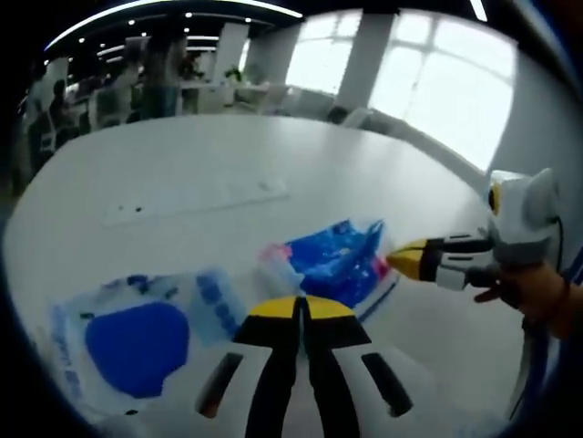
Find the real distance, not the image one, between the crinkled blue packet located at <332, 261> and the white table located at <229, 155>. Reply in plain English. The distance from the crinkled blue packet located at <332, 261> to the white table located at <229, 155> is 31.3 centimetres.
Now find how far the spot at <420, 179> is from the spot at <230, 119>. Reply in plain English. The real-world distance between the spot at <230, 119> and the spot at <420, 179> is approximately 73.6 centimetres.
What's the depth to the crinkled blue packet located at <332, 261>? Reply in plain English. The photo places the crinkled blue packet located at <332, 261> at a depth of 16.1 centimetres.
